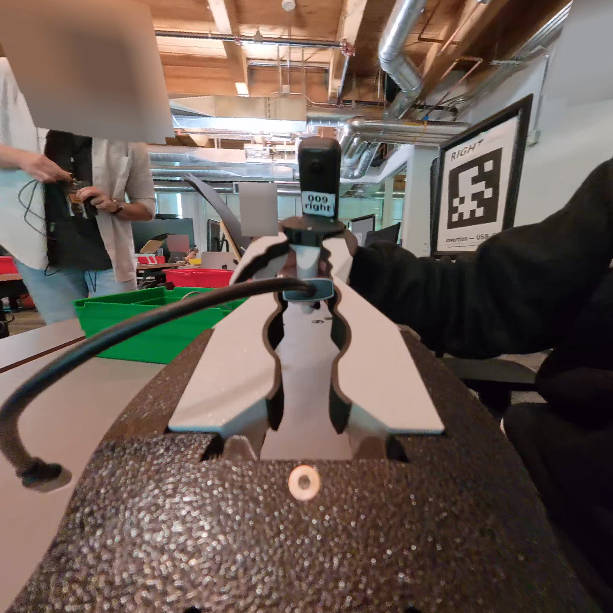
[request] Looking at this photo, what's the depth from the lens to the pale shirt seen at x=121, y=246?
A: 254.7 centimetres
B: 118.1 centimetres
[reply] B
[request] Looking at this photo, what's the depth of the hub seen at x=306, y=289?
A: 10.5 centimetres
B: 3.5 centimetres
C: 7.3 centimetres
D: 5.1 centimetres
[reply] A
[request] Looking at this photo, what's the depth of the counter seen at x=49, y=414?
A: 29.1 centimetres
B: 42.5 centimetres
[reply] A
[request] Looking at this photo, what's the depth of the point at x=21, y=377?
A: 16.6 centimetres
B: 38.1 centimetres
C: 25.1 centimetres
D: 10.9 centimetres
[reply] B
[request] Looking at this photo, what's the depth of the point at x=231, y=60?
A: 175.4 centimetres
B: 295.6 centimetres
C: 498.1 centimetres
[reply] B
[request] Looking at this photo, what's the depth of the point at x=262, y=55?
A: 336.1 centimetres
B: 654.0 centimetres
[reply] A
